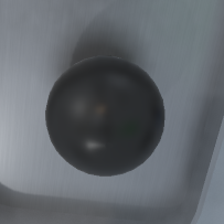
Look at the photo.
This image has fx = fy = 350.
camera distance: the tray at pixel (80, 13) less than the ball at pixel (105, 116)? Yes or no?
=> No.
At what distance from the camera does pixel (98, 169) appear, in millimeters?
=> About 155 millimeters.
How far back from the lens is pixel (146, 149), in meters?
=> About 0.155 meters.
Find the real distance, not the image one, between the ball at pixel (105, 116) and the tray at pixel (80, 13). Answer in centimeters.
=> About 6.4 centimeters.
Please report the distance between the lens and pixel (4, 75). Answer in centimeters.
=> About 18.8 centimeters.
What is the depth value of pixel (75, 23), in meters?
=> About 0.179 meters.
